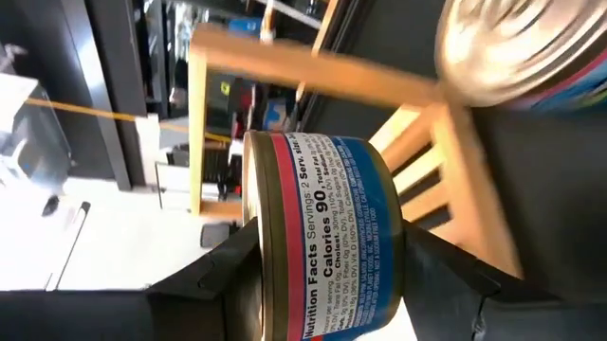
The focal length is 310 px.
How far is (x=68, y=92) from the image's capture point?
320.9 cm

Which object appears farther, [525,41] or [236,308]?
[525,41]

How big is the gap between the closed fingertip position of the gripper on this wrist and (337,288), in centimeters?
2.8

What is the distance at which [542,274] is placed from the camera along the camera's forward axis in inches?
5.49

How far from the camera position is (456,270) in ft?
0.206

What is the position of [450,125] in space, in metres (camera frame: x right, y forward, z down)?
(0.086, 0.183, -0.029)

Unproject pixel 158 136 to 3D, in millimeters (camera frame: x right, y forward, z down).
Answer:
(-1724, 3579, -430)

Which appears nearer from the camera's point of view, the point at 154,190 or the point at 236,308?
the point at 236,308

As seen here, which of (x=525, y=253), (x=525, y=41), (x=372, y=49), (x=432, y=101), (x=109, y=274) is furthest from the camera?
(x=109, y=274)

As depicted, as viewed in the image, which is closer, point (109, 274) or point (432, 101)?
point (432, 101)

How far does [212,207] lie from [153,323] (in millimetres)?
329

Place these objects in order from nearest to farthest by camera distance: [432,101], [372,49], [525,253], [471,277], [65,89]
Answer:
1. [471,277]
2. [525,253]
3. [432,101]
4. [372,49]
5. [65,89]

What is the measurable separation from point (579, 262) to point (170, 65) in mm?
3888

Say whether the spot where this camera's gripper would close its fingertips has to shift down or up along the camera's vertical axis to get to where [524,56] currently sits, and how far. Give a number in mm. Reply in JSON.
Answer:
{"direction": "up", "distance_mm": 63}

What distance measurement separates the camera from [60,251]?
11.957 ft

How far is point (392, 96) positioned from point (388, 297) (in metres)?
0.126

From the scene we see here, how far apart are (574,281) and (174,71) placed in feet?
12.799

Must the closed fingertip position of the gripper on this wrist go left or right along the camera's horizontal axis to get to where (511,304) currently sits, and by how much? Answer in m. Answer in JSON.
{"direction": "right", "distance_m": 0.020}

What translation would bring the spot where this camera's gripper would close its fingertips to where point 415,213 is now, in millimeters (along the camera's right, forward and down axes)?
(71, 117, 10)

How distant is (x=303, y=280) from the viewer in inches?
3.20

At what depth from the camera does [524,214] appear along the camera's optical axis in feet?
0.494

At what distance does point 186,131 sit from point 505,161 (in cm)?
357.6

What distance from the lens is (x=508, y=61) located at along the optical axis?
4.76 inches

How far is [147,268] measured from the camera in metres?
4.048

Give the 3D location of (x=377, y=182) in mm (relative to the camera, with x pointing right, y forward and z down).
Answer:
(22, 96, 3)

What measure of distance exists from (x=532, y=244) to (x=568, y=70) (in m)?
0.084

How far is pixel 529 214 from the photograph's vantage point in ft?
0.488
